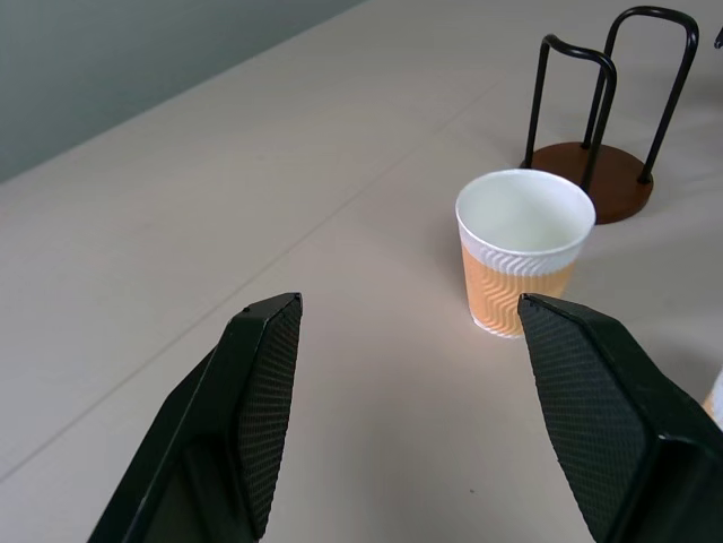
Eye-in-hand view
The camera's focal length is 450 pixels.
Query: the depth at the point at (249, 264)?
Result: 378 millimetres
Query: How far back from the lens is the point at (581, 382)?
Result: 75 millimetres
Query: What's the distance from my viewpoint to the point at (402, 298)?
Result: 323 millimetres
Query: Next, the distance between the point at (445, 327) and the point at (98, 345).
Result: 270 millimetres
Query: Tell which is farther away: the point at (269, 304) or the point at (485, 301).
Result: the point at (485, 301)
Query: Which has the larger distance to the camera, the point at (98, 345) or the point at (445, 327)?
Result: the point at (98, 345)
